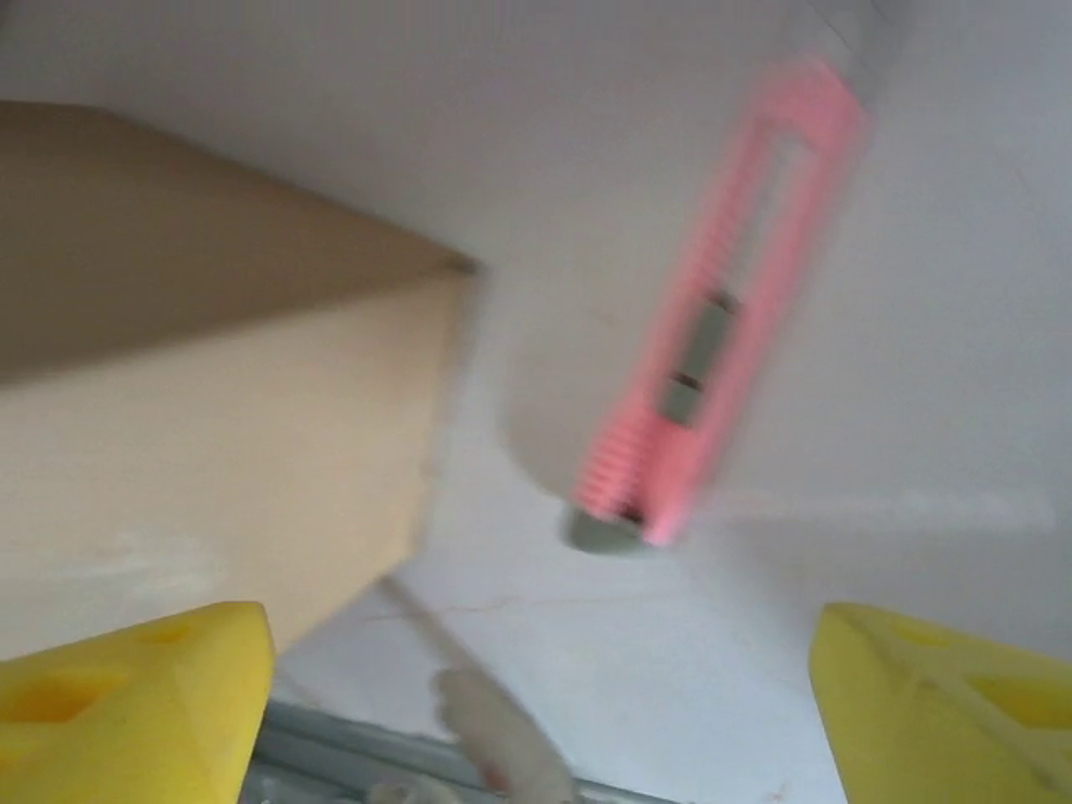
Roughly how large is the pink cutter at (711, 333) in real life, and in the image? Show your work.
Physical size ≈ 15.5 cm
Edges: (610, 551), (835, 72)
Size in the image = √((835 - 610)² + (551 - 72)²) = 529 px
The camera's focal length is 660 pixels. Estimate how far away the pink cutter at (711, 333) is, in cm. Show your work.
Depth = focal length · physical size / size in the image = 660 · 15.5 / 529 = 19.3 cm
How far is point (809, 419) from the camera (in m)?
0.190
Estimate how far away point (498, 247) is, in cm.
22.4
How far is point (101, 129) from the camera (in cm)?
27.0
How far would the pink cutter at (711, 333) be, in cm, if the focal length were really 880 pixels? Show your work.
Depth = focal length · physical size / size in the image = 880 · 15.5 / 529 = 25.8 cm
